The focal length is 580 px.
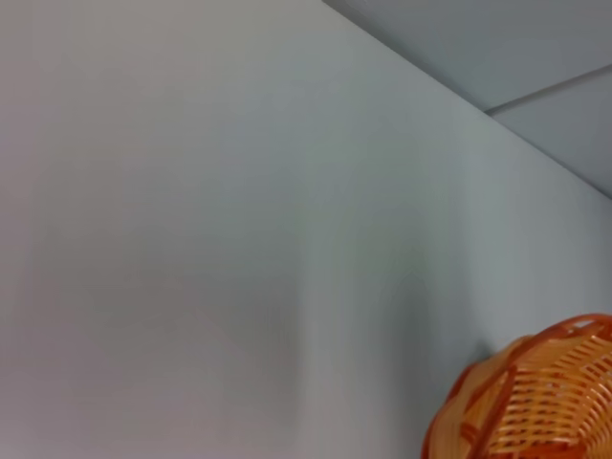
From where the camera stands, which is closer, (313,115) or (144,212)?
(144,212)

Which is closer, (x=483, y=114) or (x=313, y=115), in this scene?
(x=313, y=115)

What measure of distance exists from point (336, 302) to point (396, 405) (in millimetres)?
83

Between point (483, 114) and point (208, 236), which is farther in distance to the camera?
point (483, 114)

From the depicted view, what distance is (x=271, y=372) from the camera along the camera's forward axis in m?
0.324

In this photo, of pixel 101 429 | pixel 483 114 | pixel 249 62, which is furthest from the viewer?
pixel 483 114

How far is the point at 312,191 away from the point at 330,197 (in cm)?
1.5

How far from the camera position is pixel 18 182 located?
0.252 metres

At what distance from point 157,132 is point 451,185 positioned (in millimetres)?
247

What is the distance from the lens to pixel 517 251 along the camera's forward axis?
50.9 centimetres

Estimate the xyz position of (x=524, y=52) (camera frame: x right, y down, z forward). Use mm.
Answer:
(166, -140, 449)

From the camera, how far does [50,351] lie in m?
0.250

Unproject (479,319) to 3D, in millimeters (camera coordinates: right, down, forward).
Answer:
(135, 65, 455)

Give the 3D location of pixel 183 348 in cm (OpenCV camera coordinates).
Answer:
(-6.0, 5.6, 29.0)

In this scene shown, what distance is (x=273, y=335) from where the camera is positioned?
32.8 centimetres

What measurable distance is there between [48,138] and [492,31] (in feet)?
1.034

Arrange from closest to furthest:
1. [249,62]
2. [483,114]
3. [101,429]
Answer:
[101,429]
[249,62]
[483,114]

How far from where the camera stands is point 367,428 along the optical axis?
0.365m

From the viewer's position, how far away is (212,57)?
0.329 m

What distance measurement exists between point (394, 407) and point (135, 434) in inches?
7.03

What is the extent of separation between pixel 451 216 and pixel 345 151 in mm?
115

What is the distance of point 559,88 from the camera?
492mm

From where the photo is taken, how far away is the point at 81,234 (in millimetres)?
266
